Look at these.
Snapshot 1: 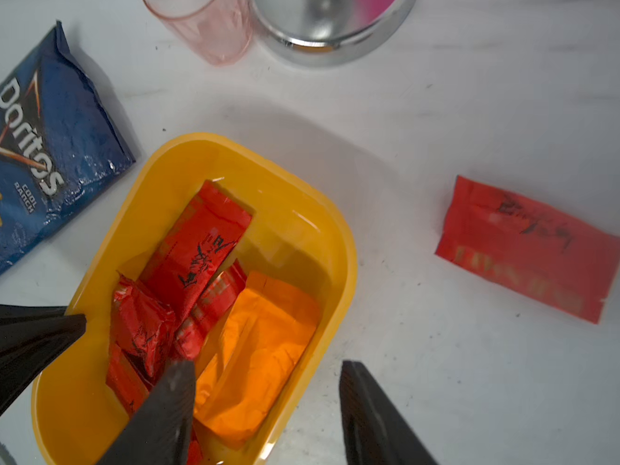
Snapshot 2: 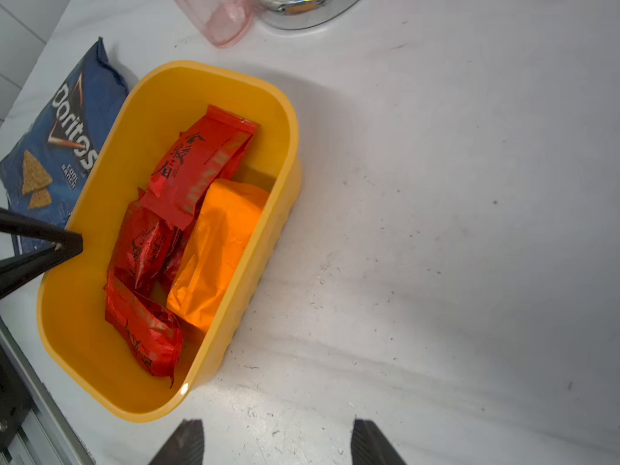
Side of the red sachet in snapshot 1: right.
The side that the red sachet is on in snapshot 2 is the left.
